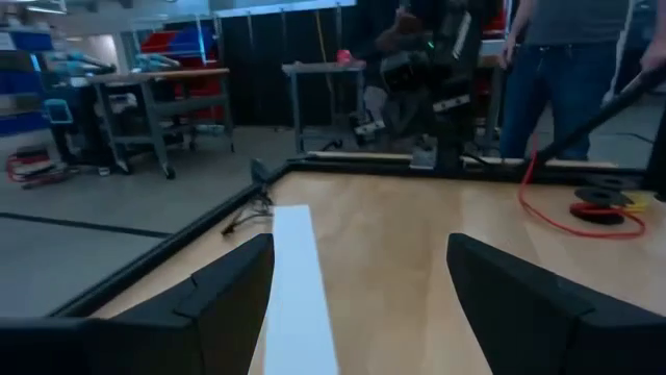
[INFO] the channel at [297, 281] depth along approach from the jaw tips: 0.163 metres
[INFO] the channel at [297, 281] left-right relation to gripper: left
